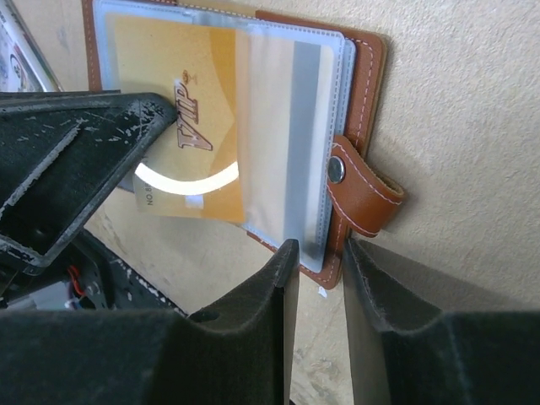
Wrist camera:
Of the card holder at pixel (360, 202) and the gold card at pixel (174, 55), which is nearer to your fingertips?
[a] the card holder [b] the gold card
-> [a]
